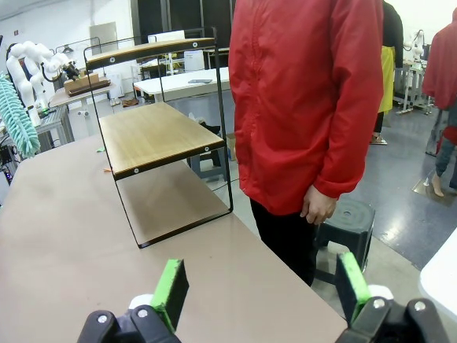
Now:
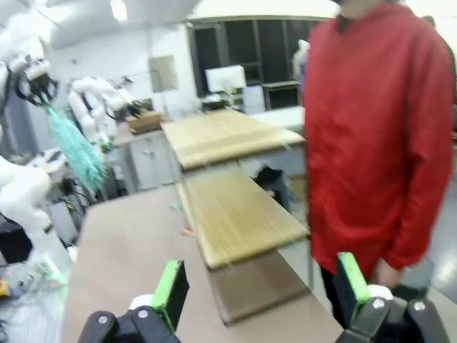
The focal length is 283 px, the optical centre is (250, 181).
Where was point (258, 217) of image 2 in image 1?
[174, 133]
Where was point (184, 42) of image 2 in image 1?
[127, 8]
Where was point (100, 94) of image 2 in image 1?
[38, 58]
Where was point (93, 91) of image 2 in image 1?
[32, 55]
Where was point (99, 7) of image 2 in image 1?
out of view
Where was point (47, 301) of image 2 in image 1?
out of view
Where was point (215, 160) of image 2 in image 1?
[119, 52]
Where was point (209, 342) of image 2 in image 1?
[124, 269]
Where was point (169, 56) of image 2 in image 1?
[111, 23]
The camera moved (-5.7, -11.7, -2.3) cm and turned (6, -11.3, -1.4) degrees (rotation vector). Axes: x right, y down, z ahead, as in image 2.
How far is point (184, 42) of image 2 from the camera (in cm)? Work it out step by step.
Match in image 1: (127, 8)
Lens distortion: too large to triangulate
Depth by eye ≈ 625.7 cm
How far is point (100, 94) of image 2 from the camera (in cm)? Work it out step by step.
Match in image 1: (38, 58)
Lens distortion: too large to triangulate
Depth by eye ≈ 229.3 cm
